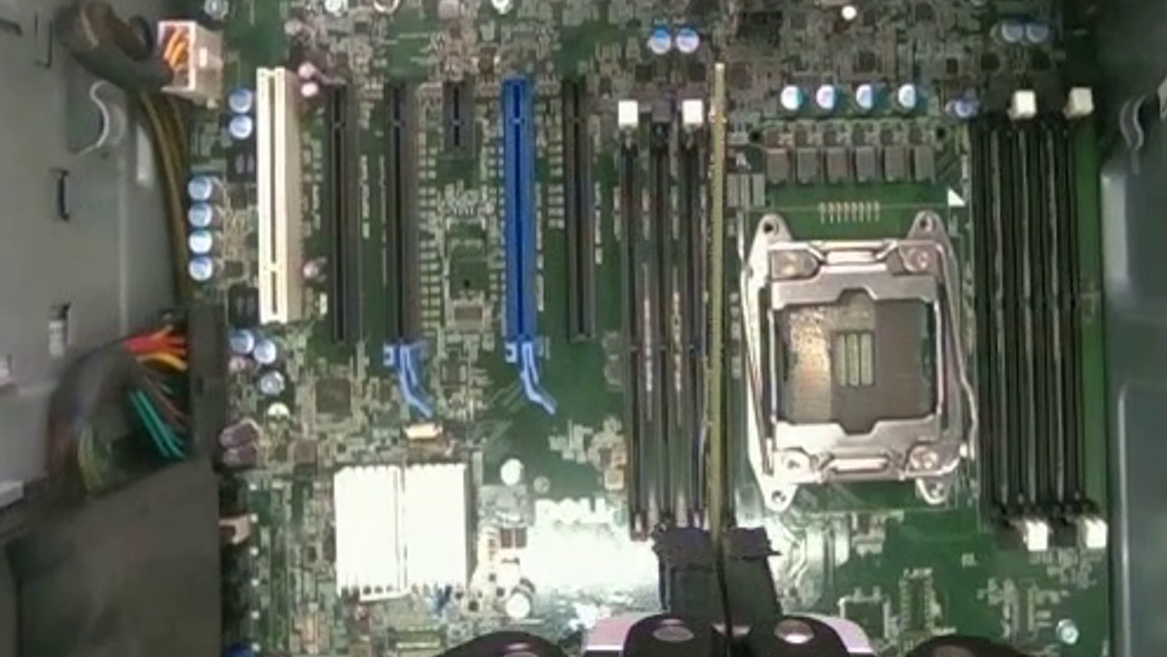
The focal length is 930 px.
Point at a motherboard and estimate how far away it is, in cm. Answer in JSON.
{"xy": [459, 173], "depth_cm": 32.6}
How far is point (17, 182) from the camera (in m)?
0.247
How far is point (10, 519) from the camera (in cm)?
22.2
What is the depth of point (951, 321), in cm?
32.7
